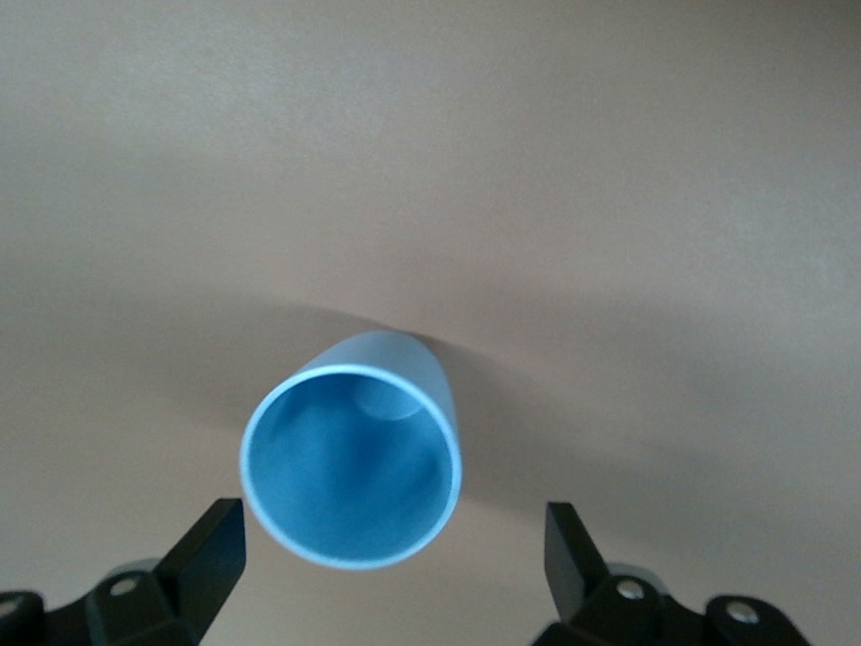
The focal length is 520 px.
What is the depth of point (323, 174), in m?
0.264
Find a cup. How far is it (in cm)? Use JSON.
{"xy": [351, 470], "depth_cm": 25.0}
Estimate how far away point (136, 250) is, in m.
0.277
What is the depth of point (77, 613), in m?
0.104
